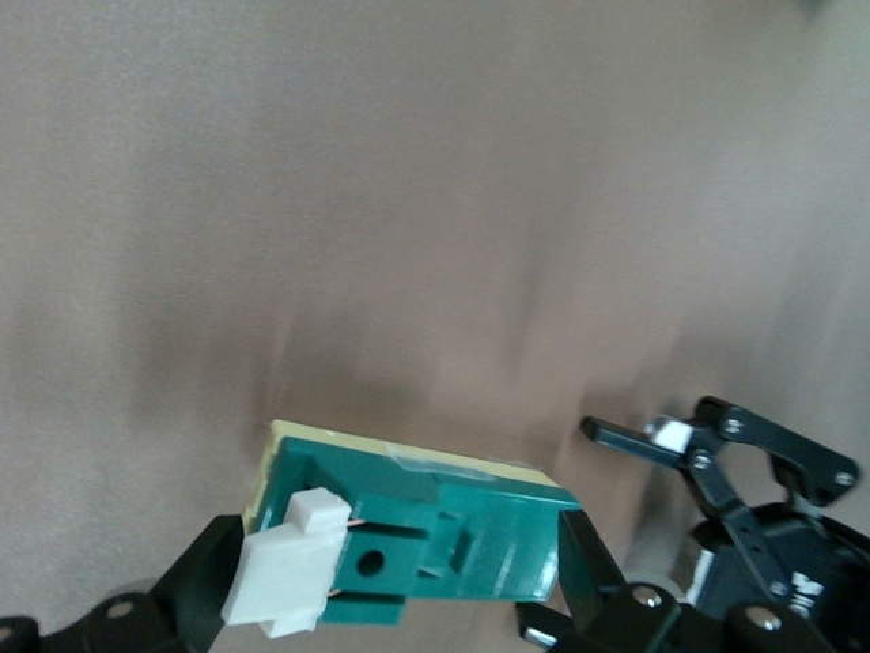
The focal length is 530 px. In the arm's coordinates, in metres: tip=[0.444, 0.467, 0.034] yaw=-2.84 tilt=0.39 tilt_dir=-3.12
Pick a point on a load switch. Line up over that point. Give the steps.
Load switch: at (449, 539)
Spot straight below the gripper: (403, 520)
Offset right in the image ≈ 0.018 m
Offset up in the image ≈ -0.016 m
Image right, in the arm's axes = (cos(yaw), sin(yaw)) = (cos(-2.84), sin(-2.84)) = (-0.955, -0.297)
Image up, in the arm's axes = (-sin(yaw), cos(yaw)) = (0.297, -0.955)
Move = offset right × image right + offset up × image up = 0.018 × (-0.955, -0.297) + (-0.016) × (0.297, -0.955) = (-0.022, 0.010) m
New position = tip + move = (0.444, 0.467) + (-0.022, 0.010) = (0.422, 0.477) m
Distance to move = √((-0.022)² + 0.010²) = 0.024 m
Lined up already (within 0.02 m)? 0.024 ≥ 0.02, so no
